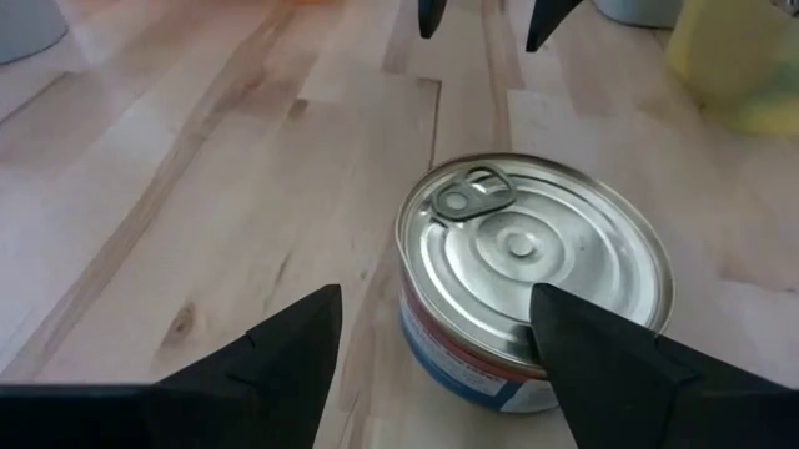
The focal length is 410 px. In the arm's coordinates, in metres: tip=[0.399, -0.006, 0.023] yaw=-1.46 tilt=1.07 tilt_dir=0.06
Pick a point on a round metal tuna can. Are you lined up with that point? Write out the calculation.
Round metal tuna can: pixel (512, 223)
Going straight down, the gripper lands at: (439, 303)
Error right in the image ≈ 0.026 m
Error up in the image ≈ 0.030 m
Image right, in the arm's axes = (cos(yaw), sin(yaw)) = (cos(-1.46), sin(-1.46)) = (0.111, -0.994)
Image up, in the arm's axes = (-sin(yaw), cos(yaw)) = (0.994, 0.111)
Move = error right × image right + error up × image up = 0.026 × (0.111, -0.994) + 0.030 × (0.994, 0.111) = (0.033, -0.023) m
Target = tip + move = (0.399, -0.006) + (0.033, -0.023) = (0.432, -0.029) m
Distance to move = √(0.033² + (-0.023)²) = 0.040 m
Lined up (within 0.02 m)? 0.040 ≥ 0.02, so no
